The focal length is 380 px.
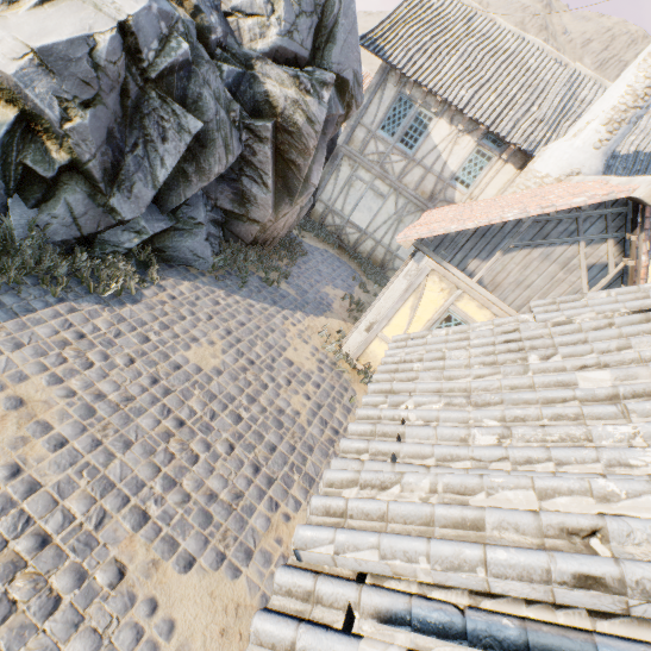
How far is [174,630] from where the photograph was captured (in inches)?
148

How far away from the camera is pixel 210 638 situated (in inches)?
152

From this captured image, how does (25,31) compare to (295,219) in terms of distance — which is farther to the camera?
(295,219)

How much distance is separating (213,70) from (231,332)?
5.30 metres

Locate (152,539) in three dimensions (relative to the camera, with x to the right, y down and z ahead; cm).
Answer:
(-190, 234, 418)

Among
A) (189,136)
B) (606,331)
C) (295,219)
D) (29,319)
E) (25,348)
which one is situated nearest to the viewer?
(606,331)

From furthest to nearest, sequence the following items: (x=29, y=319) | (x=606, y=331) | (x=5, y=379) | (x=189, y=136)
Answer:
(x=189, y=136)
(x=29, y=319)
(x=5, y=379)
(x=606, y=331)

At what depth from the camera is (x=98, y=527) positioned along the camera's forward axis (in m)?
3.97

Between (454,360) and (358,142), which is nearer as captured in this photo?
(454,360)

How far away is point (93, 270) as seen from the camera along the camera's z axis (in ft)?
21.6

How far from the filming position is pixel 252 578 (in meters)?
4.48

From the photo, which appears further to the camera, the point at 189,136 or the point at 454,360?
the point at 189,136

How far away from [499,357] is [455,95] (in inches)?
447

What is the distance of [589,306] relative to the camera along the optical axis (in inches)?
131

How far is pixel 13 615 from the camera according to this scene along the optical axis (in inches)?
126

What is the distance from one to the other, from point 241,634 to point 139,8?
29.2 feet

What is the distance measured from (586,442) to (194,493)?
430 cm

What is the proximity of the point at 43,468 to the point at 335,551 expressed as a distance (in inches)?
157

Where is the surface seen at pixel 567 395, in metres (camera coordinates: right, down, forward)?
(1.49, 0.43, 2.46)

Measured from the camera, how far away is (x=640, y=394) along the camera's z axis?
2.30 metres

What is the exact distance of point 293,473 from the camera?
5846mm

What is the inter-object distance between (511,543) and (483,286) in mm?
6551

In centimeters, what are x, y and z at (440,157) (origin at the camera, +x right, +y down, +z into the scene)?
(377, -554, 1251)
